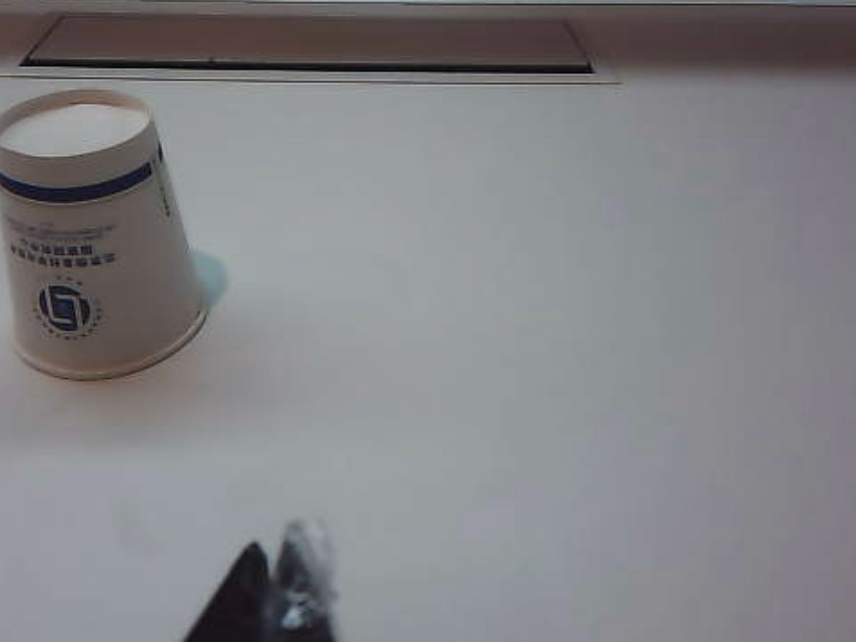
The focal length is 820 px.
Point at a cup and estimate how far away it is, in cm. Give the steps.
Pixel: (94, 238)
Edge pixels: (79, 89), (120, 376)
Apparent span = sqrt((120 - 79)^2 + (376 - 89)^2) = 290 px
True span ≈ 10.7 cm
Depth = focal length * true span / apparent span = 820 * 10.7 / 290 = 30.3 cm
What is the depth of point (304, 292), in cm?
34.7
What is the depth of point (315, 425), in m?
0.285
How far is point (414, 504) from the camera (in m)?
0.258
